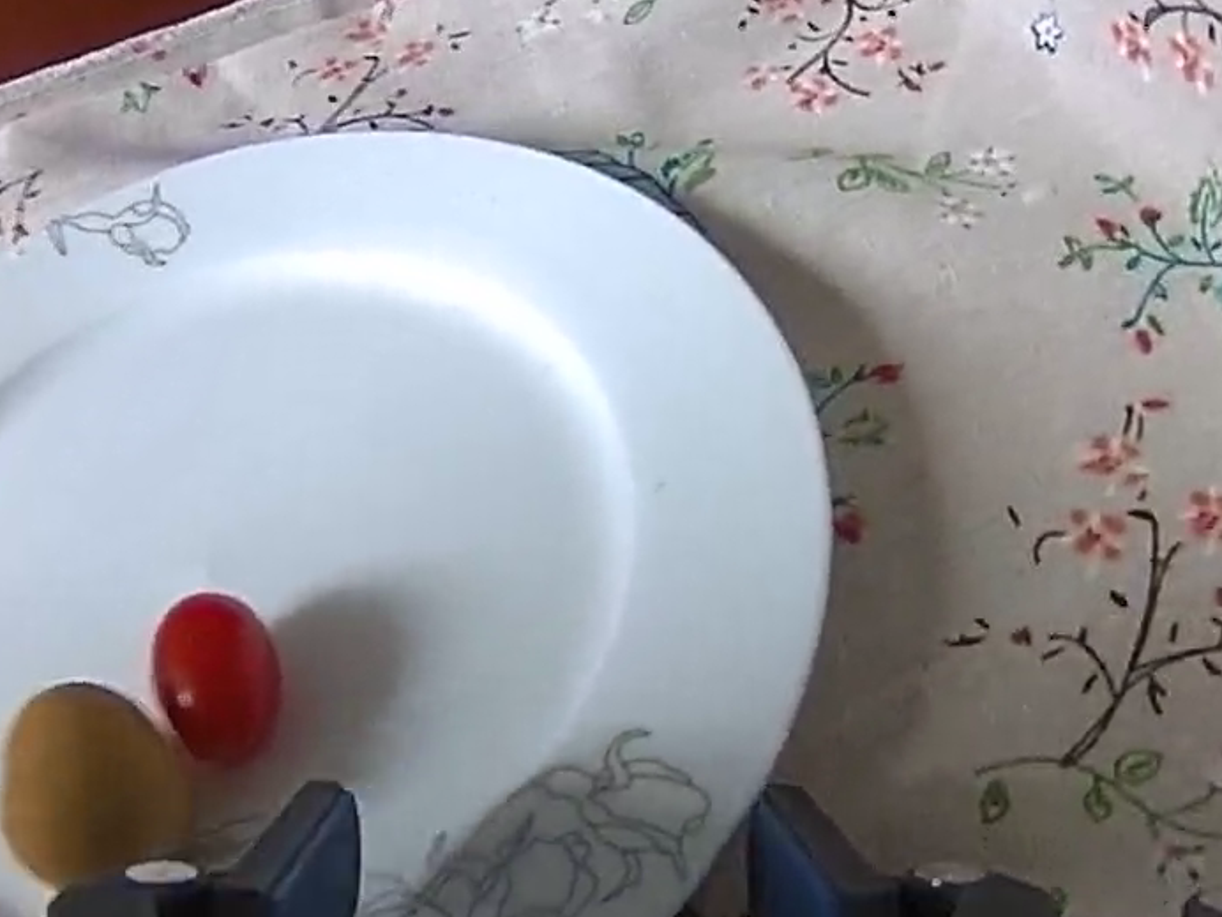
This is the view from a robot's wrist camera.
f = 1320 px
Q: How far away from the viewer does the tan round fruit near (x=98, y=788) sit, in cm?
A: Approximately 17.2 centimeters.
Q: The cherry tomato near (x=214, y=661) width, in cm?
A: I'd estimate 1.9 centimeters.
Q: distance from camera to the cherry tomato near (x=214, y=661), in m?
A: The depth is 0.186 meters.
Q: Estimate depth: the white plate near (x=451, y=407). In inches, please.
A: 9.1 inches.
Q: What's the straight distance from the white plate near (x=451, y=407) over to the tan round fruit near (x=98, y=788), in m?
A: About 0.093 meters apart.
